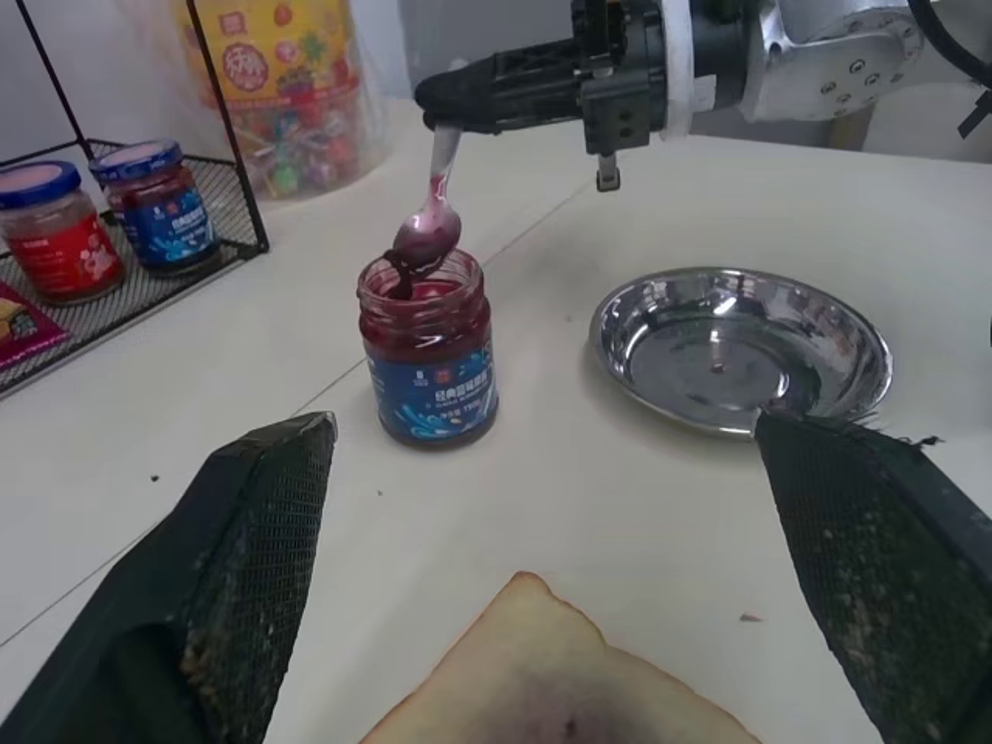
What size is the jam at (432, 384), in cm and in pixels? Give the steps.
True size ≈ 7.5 cm
Endpoints: (420, 278), (440, 445)
Size in the image = √((440 − 420)² + (445 − 278)²) = 168 px
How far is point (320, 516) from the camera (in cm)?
9.4
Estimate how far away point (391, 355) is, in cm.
25.0
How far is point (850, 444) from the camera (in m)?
0.077
